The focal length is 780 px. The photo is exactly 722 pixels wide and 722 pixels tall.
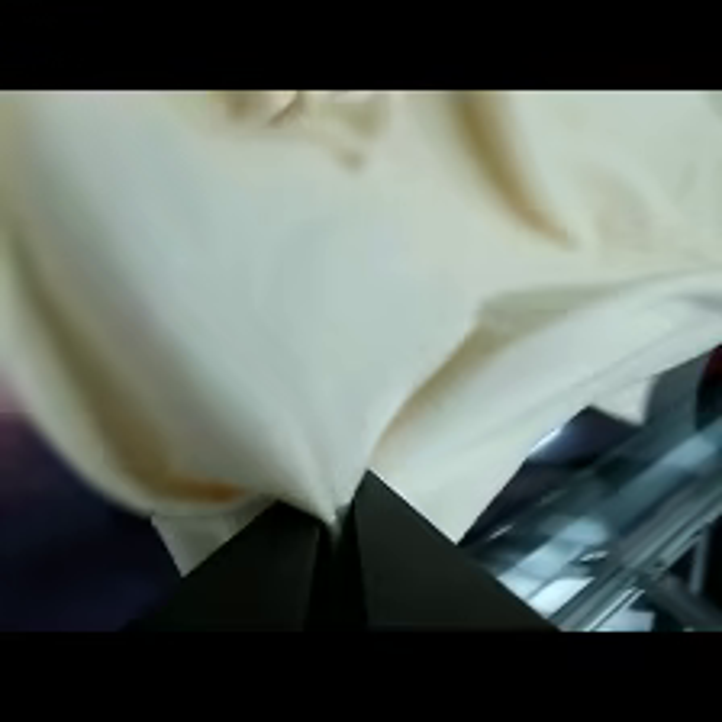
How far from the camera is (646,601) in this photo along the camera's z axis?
0.67 meters
